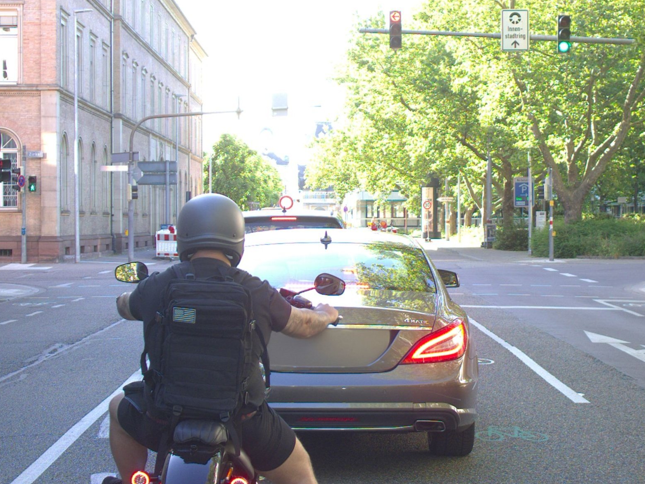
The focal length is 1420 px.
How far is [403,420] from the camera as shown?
7818mm

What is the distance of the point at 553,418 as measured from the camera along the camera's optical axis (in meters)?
10.8

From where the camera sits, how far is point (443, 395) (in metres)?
7.87

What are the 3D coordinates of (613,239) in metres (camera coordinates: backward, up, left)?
(-53.67, 0.12, -11.06)

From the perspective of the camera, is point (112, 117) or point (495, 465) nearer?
point (495, 465)

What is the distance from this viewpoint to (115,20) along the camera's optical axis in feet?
191

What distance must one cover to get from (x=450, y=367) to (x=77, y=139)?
43804mm

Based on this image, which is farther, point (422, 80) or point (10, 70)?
point (422, 80)

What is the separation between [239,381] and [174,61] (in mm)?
72113

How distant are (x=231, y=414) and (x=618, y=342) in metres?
13.6

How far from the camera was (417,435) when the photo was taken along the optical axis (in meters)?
7.93

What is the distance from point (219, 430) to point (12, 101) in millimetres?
44979

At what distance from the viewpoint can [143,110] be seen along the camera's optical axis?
210 feet

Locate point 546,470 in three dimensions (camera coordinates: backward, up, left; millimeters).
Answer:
(-8587, -1380, -1358)

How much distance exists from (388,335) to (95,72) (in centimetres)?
4735

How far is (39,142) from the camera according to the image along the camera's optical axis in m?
48.3

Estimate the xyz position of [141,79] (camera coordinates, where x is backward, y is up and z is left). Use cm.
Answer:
(-6382, 727, 816)

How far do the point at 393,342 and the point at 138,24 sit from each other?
55980 millimetres

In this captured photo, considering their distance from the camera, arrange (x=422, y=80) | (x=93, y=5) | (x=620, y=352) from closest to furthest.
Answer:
(x=620, y=352) → (x=93, y=5) → (x=422, y=80)

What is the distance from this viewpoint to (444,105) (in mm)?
72317

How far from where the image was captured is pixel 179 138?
77.8 metres

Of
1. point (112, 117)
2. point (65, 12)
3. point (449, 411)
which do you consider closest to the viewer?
point (449, 411)
